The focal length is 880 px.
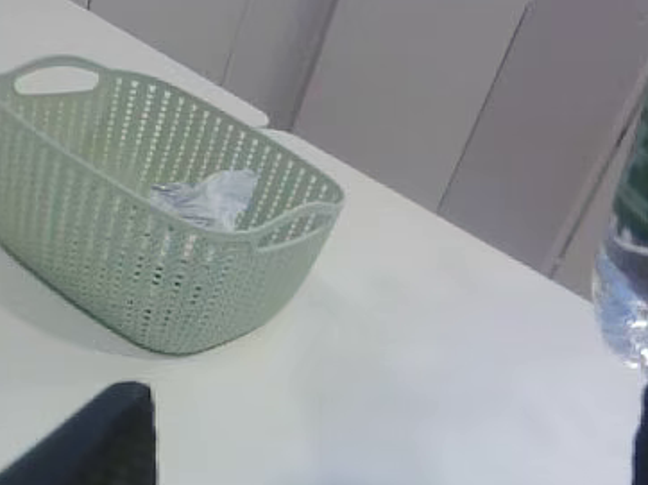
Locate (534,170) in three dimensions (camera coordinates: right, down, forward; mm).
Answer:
(466, -159, 1922)

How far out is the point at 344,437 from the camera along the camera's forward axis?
49.8 cm

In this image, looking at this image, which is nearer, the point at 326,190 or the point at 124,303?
the point at 124,303

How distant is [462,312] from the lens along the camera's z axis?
26.60 inches

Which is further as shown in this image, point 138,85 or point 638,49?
point 638,49

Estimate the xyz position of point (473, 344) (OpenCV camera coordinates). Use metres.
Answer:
(0.109, 0.074, 0.637)

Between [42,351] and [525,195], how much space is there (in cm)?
158.5

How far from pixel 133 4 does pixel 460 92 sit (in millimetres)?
775

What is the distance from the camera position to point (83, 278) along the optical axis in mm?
515

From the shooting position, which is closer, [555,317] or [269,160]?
[269,160]

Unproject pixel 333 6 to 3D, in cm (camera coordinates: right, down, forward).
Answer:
(2.6, -61.8, 228.5)

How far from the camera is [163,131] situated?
639 millimetres

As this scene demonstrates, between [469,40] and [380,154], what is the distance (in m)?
0.376

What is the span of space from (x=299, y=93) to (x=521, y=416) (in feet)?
6.185

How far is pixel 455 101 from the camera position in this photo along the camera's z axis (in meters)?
2.045

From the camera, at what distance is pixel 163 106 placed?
0.636 metres

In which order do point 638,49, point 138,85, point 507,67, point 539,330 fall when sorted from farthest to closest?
1. point 507,67
2. point 638,49
3. point 539,330
4. point 138,85

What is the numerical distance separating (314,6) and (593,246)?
3.049 ft

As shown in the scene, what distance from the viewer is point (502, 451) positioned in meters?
0.531

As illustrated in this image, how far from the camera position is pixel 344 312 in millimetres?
622

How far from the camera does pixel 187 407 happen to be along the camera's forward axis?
48.3 cm

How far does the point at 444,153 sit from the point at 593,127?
0.387 m

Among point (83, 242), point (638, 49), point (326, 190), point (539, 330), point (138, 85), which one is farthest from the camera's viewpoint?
point (638, 49)
